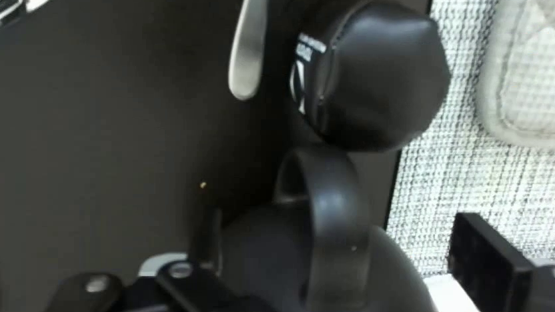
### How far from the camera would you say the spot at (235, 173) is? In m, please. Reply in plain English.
The camera sees the spot at (235, 173) at a depth of 0.235 m.

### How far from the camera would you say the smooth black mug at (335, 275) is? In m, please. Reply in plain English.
The camera sees the smooth black mug at (335, 275) at a depth of 0.150 m.

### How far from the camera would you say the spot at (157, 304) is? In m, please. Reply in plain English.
The camera sees the spot at (157, 304) at a depth of 0.110 m.

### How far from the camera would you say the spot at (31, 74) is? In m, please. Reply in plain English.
The camera sees the spot at (31, 74) at a depth of 0.197 m.

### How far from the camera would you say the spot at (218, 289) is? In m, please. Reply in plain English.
The camera sees the spot at (218, 289) at a depth of 0.109 m.

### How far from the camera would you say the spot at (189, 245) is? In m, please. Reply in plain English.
The camera sees the spot at (189, 245) at a depth of 0.249 m.

